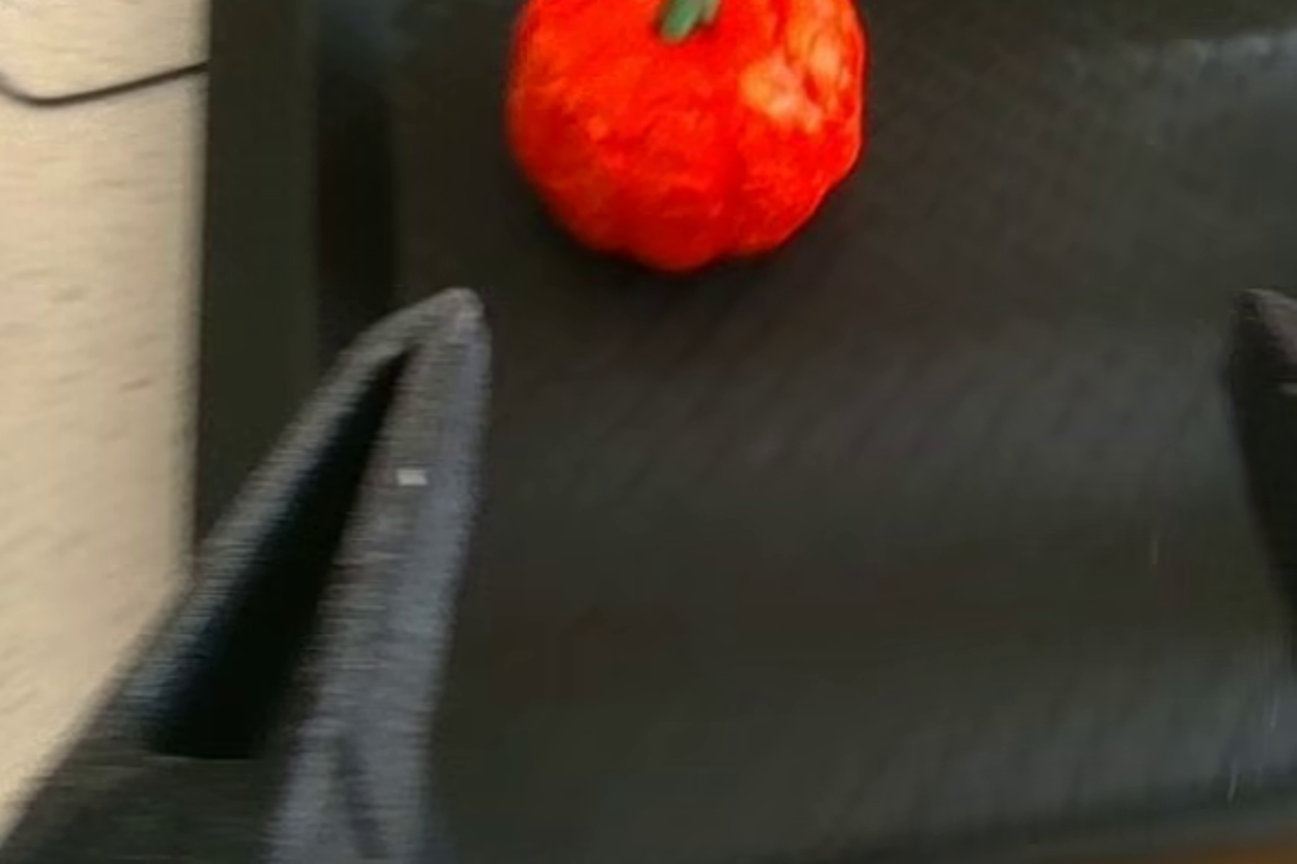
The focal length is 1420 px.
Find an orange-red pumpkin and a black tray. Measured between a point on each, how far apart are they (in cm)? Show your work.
Orange-red pumpkin: at (687, 82), depth ≈ 28.4 cm
Black tray: at (1000, 504), depth ≈ 30.0 cm
Offset across the image ≈ 10.9 cm
Depth offset = 30.0 - 28.4 = 1.6 cm
Straight-line distance = √(offset across the image² + depth offset²) = √(10.9² + 1.6²) = 11.0 cm
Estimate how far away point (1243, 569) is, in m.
0.291
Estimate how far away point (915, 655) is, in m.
0.285
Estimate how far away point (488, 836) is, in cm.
26.8
